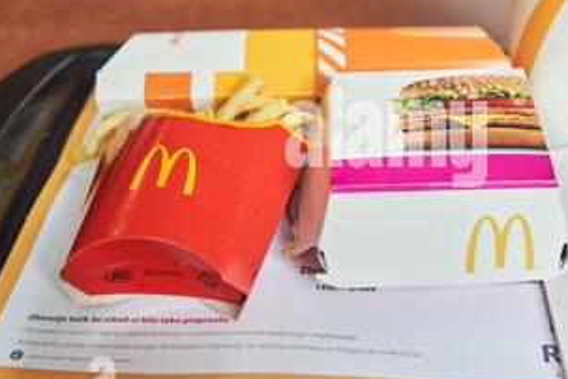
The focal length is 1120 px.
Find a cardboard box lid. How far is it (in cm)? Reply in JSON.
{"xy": [276, 60], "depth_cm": 61.1}
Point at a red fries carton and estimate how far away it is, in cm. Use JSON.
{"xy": [184, 209], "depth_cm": 51.4}
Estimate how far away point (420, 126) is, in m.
0.539
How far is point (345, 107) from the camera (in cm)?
55.3
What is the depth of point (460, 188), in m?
0.516
